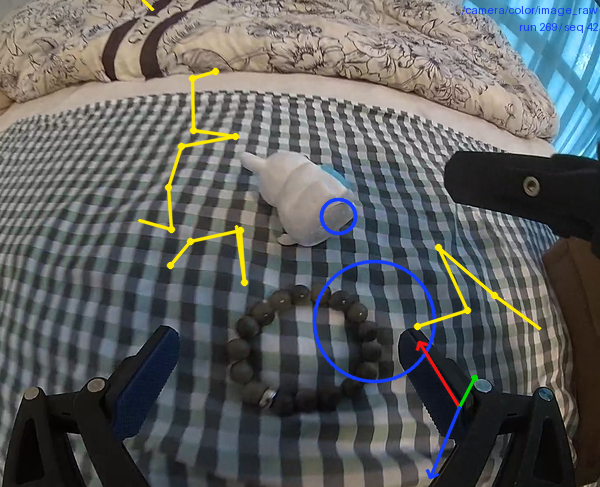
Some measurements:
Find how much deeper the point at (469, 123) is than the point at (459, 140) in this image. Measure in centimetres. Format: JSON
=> {"value_cm": 6.9}
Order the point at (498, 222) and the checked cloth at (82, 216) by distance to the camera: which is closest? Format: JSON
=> {"value": "checked cloth at (82, 216)"}
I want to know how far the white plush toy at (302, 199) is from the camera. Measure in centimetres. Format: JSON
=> {"value_cm": 14.1}
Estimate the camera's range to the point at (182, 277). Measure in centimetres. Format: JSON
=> {"value_cm": 14.2}
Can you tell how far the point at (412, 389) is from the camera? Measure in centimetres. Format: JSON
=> {"value_cm": 12.4}
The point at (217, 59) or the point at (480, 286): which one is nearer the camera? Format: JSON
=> {"value": "point at (480, 286)"}
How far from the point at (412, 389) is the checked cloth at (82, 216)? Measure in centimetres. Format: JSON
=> {"value_cm": 25.6}
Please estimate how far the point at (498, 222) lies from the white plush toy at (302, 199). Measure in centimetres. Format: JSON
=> {"value_cm": 21.1}
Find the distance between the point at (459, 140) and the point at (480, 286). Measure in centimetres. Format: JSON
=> {"value_cm": 22.3}
